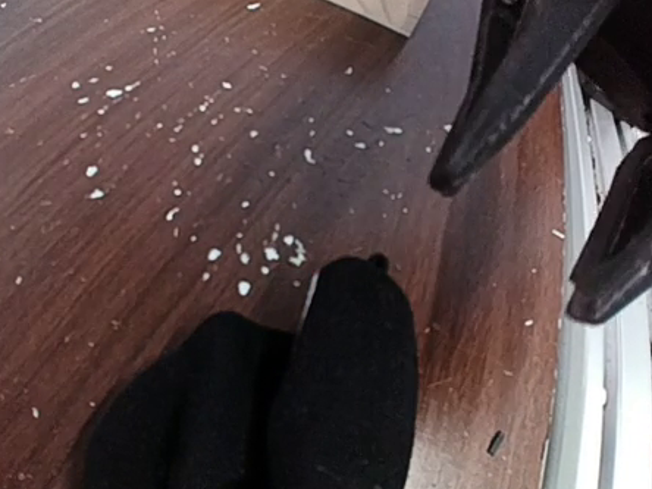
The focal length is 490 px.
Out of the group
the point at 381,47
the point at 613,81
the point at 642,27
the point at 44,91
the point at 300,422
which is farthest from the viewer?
the point at 381,47

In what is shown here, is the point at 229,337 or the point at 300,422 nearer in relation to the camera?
the point at 300,422

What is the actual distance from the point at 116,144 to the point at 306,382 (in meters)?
0.105

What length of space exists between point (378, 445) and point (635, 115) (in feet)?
0.424

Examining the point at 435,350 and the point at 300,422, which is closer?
the point at 300,422

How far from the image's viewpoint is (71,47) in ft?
0.562

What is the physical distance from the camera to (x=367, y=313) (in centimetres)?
10.4

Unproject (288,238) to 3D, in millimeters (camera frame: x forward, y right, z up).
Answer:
(150, -11, 2)

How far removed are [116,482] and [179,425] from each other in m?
0.018

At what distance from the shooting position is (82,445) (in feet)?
0.312

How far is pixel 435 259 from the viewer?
0.542 ft

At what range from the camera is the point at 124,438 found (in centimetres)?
9.1

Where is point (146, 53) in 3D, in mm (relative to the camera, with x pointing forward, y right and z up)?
(182, -73, 78)

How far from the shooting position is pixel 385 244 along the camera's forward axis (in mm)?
162

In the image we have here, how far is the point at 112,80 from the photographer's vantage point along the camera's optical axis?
0.167 meters

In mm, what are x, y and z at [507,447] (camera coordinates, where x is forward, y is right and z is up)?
(130, 53, -59)

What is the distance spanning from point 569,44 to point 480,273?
0.323 ft

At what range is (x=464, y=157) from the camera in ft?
0.309

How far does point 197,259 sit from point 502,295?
104mm

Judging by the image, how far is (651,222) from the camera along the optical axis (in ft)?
0.313

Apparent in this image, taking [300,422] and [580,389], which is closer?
[300,422]

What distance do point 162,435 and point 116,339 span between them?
0.031 meters

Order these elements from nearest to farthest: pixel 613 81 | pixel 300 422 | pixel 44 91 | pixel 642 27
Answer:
pixel 300 422 < pixel 642 27 < pixel 613 81 < pixel 44 91
